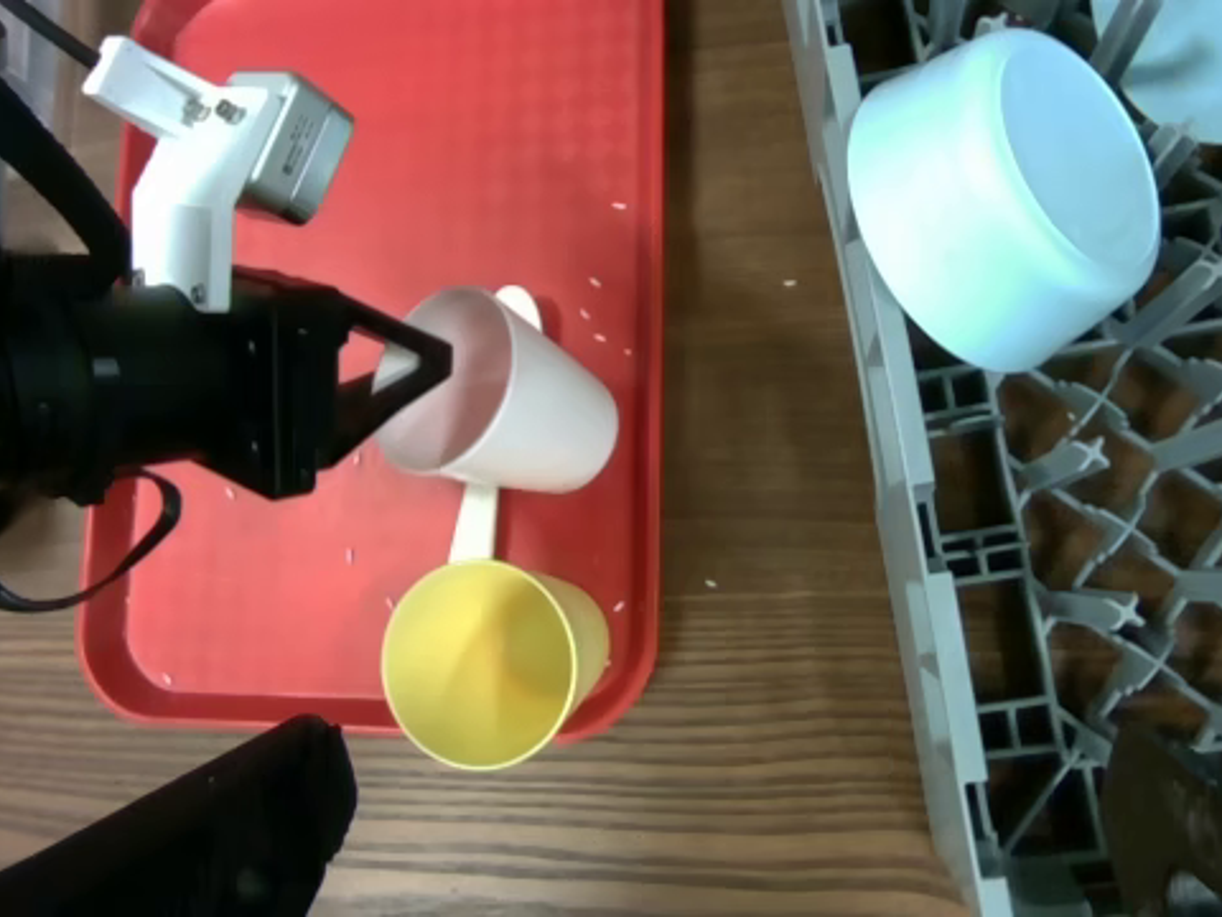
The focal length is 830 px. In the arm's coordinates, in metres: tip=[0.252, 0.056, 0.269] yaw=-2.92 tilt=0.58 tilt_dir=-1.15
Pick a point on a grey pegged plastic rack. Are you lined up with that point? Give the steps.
Grey pegged plastic rack: at (1210, 497)
Going straight down, the gripper lands at: (801, 621)
Error right in the picture ≈ 0.172 m
Error up in the picture ≈ 0.053 m
Picture right, in the arm's axes = (cos(yaw), sin(yaw)) = (cos(-2.92), sin(-2.92)) = (-0.976, -0.220)
Picture up, in the arm's axes = (-sin(yaw), cos(yaw)) = (0.220, -0.976)
Move = error right · picture right + error up · picture up = 0.172 · (-0.976, -0.220) + 0.053 · (0.220, -0.976) = (-0.156, -0.090) m
Goal = tip + move = (0.252, 0.056) + (-0.156, -0.090) = (0.096, -0.034) m
Length of the move = √((-0.156)² + (-0.090)²) = 0.180 m
Lined up (within 0.02 m)? 0.180 ≥ 0.02, so no
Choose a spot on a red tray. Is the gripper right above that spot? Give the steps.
Red tray: at (497, 192)
Going straight down, the gripper lands at: (801, 621)
Error right in the picture ≈ -0.150 m
Error up in the picture ≈ 0.211 m
Picture right, in the arm's axes = (cos(yaw), sin(yaw)) = (cos(-2.92), sin(-2.92)) = (-0.976, -0.220)
Picture up, in the arm's axes = (-sin(yaw), cos(yaw)) = (0.220, -0.976)
Move = error right · picture right + error up · picture up = -0.150 · (-0.976, -0.220) + 0.211 · (0.220, -0.976) = (0.193, -0.173) m
Goal = tip + move = (0.252, 0.056) + (0.193, -0.173) = (0.445, -0.117) m
Length of the move = √(0.193² + (-0.173)²) = 0.259 m
Lined up (within 0.02 m)? 0.259 ≥ 0.02, so no
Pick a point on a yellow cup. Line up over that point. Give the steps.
Yellow cup: at (497, 632)
Going straight down, the gripper lands at: (801, 621)
Error right in the picture ≈ -0.137 m
Error up in the picture ≈ -0.006 m
Picture right, in the arm's axes = (cos(yaw), sin(yaw)) = (cos(-2.92), sin(-2.92)) = (-0.976, -0.220)
Picture up, in the arm's axes = (-sin(yaw), cos(yaw)) = (0.220, -0.976)
Move = error right · picture right + error up · picture up = -0.137 · (-0.976, -0.220) + (-0.006) · (0.220, -0.976) = (0.132, 0.036) m
Goal = tip + move = (0.252, 0.056) + (0.132, 0.036) = (0.384, 0.092) m
Length of the move = √(0.132² + 0.036²) = 0.137 m
Lined up before the move (within 0.02 m)? 0.137 ≥ 0.02, so no
